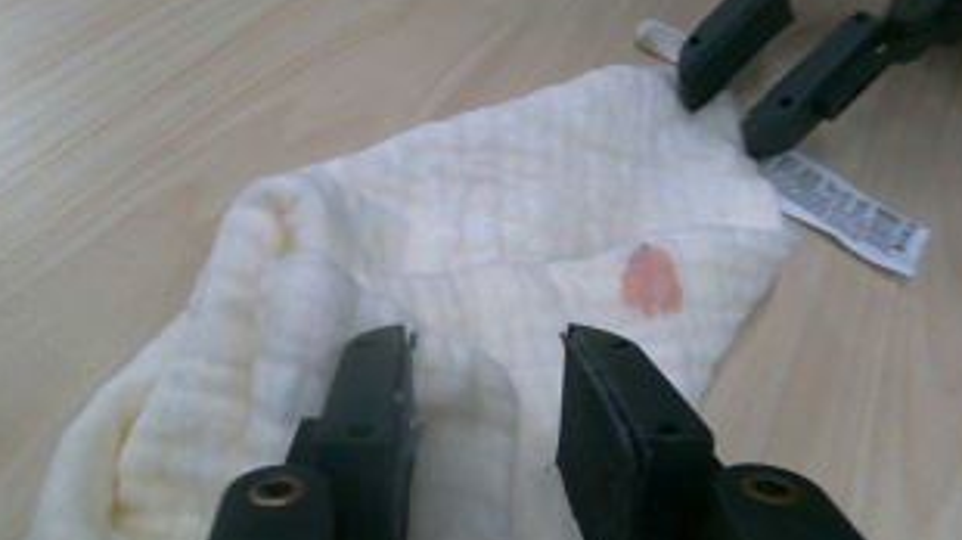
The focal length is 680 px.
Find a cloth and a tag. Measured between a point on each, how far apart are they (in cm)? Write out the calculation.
Cloth: at (557, 209), depth ~ 17.4 cm
Tag: at (820, 200), depth ~ 20.3 cm
Difference across the image ~ 8.6 cm
Depth difference = 20.3 - 17.4 = 2.9 cm
Straight-line distance = sqrt(difference across the image**2 + depth difference**2) = sqrt(8.6**2 + 2.9**2) = 9.1 cm
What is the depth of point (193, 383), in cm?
11.3
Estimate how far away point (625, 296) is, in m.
0.165
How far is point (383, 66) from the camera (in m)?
0.207
